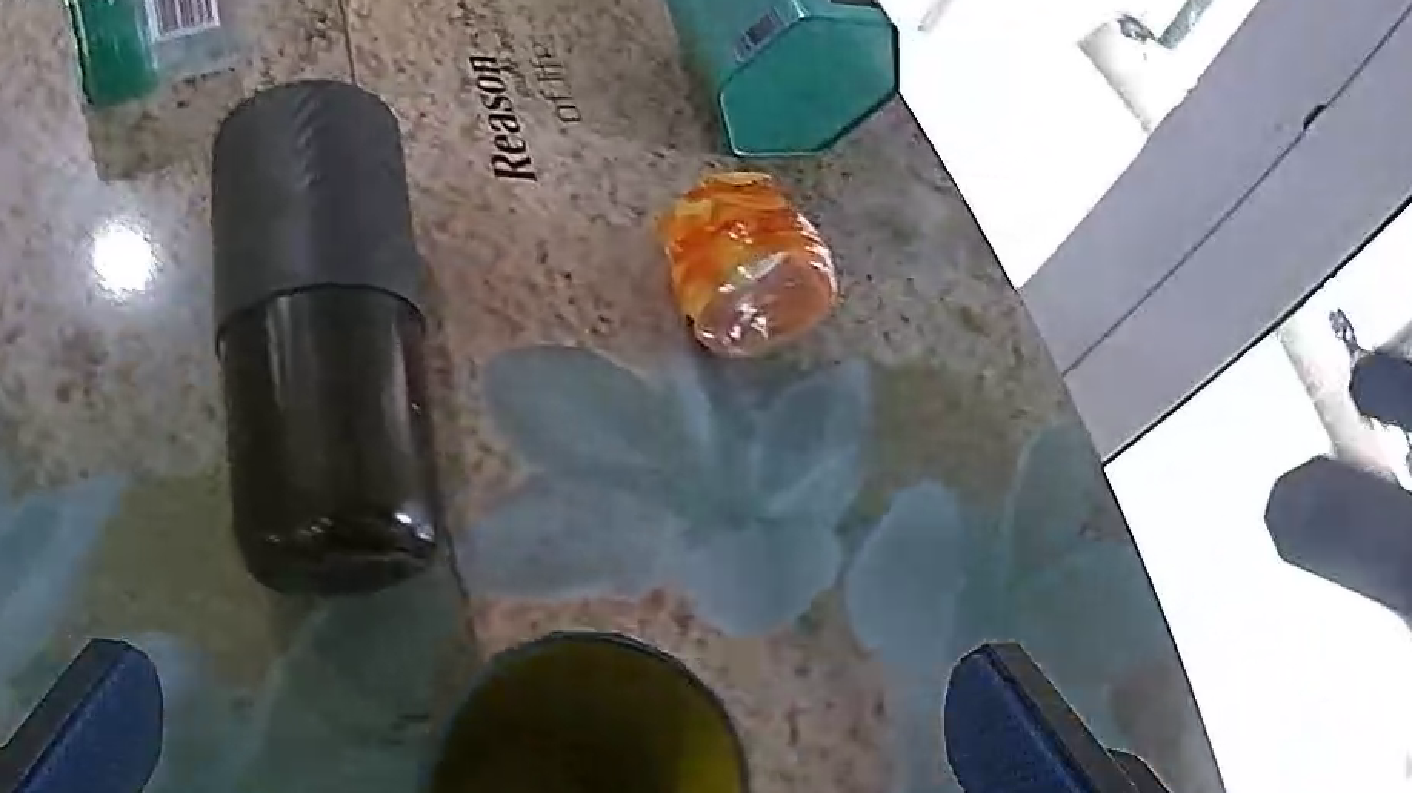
Which side edge of the frame is the black flask farthest from: left or right?
Answer:
right
For a person facing the camera, which one is on their right, the orange jar or the black flask?
Answer:
the black flask
Hauling the green pack over to the orange jar, which side of the green pack is the leading side, right or left?
Answer:
right
